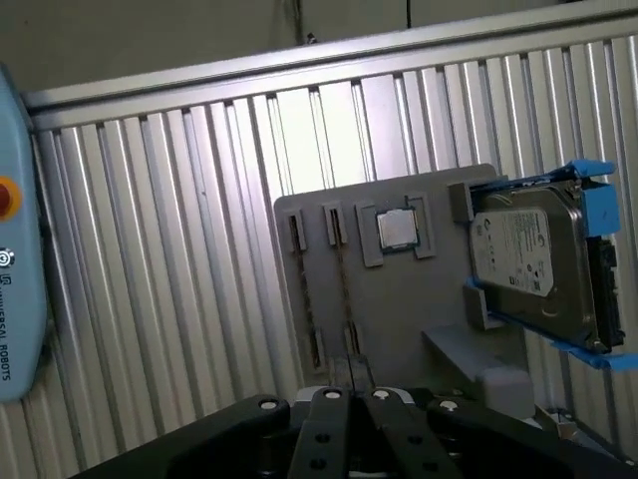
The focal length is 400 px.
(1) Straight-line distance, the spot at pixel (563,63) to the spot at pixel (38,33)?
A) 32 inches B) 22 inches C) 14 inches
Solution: B)
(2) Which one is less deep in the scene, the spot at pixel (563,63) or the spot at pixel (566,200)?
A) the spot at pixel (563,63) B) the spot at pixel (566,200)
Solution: B)
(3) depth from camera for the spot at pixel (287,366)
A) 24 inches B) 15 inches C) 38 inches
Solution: B)
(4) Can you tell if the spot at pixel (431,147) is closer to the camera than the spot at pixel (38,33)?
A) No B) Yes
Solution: B)
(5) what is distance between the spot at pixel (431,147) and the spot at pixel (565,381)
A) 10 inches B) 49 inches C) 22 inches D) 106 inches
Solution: A)
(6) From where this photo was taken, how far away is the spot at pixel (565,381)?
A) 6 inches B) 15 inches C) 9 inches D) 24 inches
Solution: B)
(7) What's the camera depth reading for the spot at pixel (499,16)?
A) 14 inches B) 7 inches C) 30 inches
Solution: A)
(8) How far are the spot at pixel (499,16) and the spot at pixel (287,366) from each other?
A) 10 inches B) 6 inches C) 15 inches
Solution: C)
